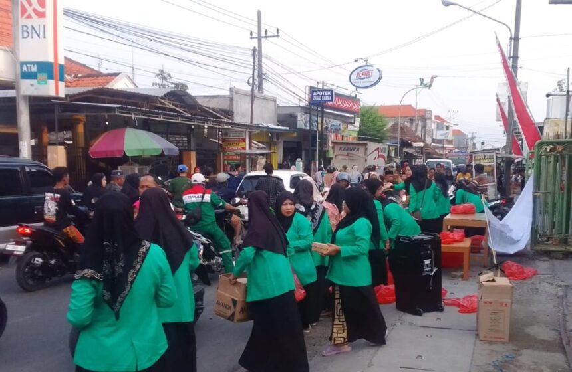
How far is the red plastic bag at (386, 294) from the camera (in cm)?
703.5
